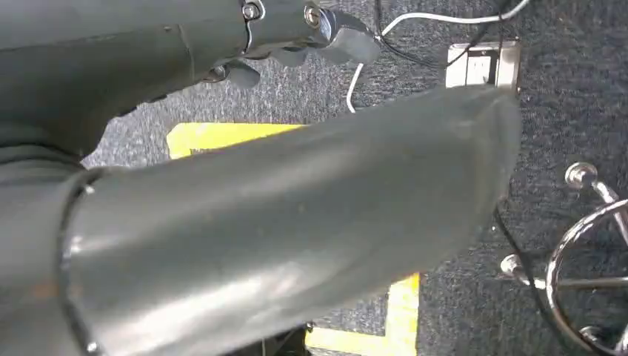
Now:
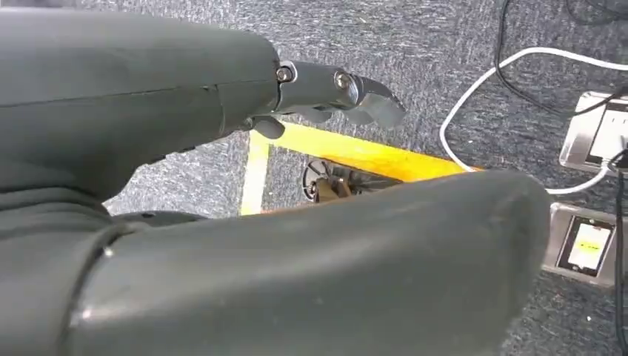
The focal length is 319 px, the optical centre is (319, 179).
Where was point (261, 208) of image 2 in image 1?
hidden
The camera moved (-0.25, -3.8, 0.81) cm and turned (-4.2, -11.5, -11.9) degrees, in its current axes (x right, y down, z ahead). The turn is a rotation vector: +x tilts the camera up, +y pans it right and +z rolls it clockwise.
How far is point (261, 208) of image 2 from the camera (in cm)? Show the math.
Same point in image 1: hidden, so can't triangulate
Depth by eye ≈ 33.0 cm
